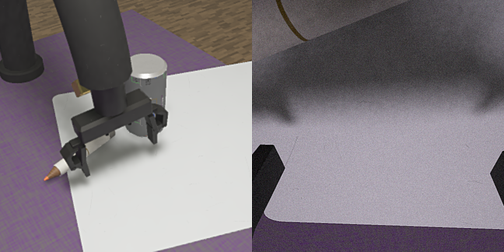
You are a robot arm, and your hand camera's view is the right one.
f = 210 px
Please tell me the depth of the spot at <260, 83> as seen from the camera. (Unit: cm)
Its depth is about 10.5 centimetres.

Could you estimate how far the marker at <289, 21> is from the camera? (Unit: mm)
69 millimetres, roughly.

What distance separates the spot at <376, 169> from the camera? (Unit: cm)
Roughly 15.6 centimetres from the viewpoint.

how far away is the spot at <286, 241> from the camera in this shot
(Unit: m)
It's about 0.237 metres away.

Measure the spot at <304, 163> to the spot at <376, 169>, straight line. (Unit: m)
0.051 metres or so.

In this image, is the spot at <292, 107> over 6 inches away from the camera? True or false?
False.

